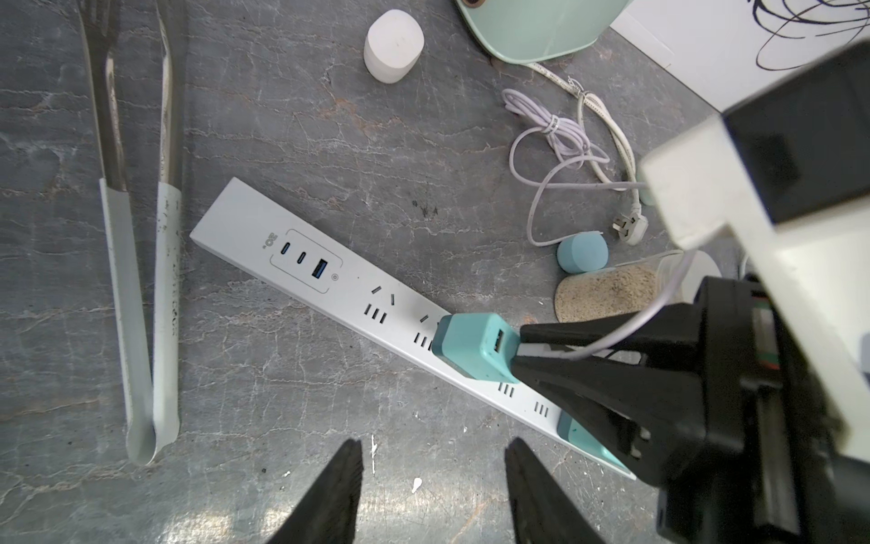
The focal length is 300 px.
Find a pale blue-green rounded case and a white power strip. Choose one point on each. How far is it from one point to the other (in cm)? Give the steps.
Pale blue-green rounded case: pixel (582, 255), depth ≈ 33.0 cm
White power strip: pixel (306, 269), depth ≈ 20.0 cm
Difference across the image ≈ 24.6 cm
Depth difference = 33.0 − 20.0 = 13.0 cm
Distance = √(difference across the image² + depth difference²) = √(24.6² + 13.0²) = 27.8 cm
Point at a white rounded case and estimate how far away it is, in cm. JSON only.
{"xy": [393, 45], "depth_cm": 26.0}
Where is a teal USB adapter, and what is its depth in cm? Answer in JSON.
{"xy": [470, 346], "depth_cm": 16.8}
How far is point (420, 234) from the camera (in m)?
0.275
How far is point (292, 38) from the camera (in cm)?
24.9
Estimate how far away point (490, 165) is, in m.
0.322
